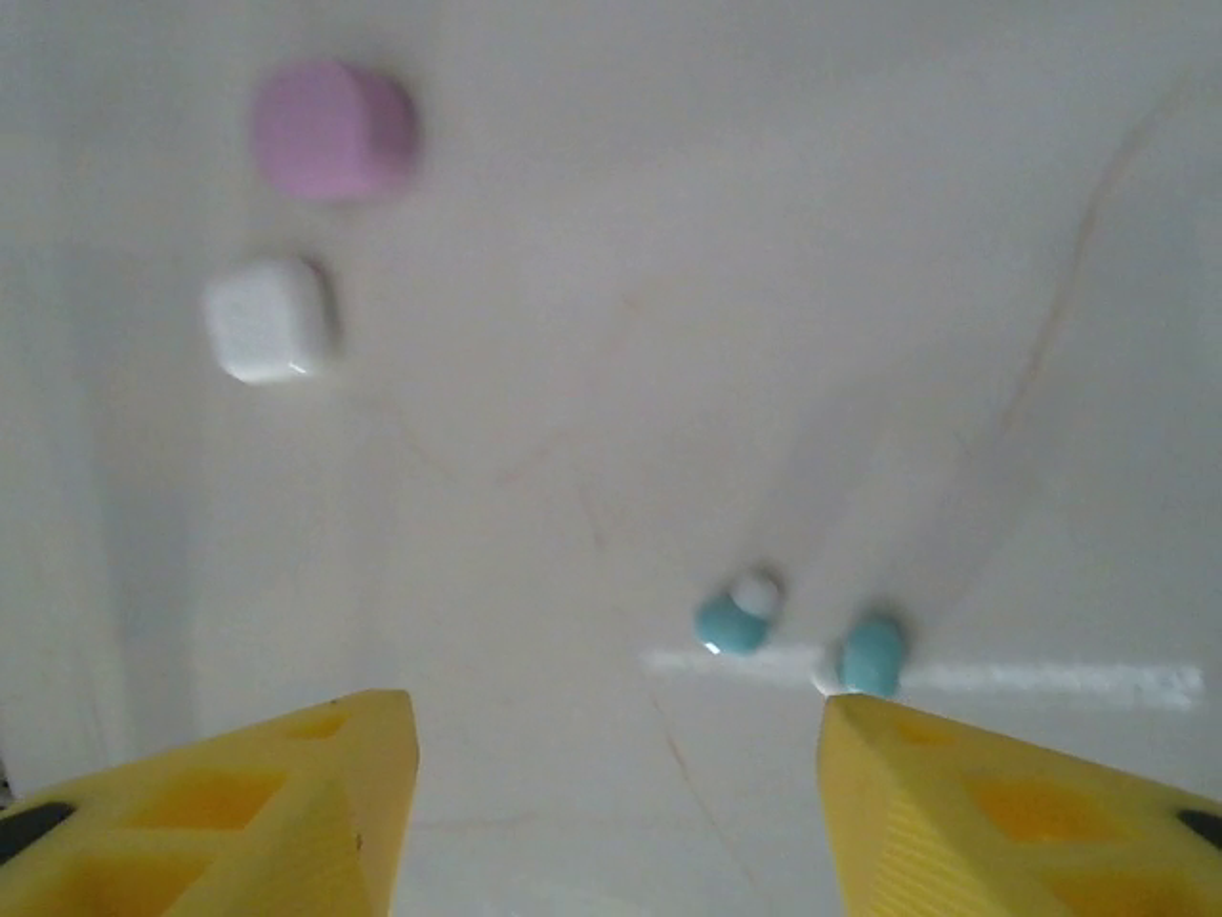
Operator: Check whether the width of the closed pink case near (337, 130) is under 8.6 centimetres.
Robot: yes
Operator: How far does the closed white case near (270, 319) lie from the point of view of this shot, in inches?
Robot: That's 10.8 inches.
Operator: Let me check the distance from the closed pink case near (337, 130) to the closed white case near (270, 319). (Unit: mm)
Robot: Around 79 millimetres, point to point.
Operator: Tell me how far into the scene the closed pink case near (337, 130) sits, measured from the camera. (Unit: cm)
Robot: It's about 22.9 centimetres away.
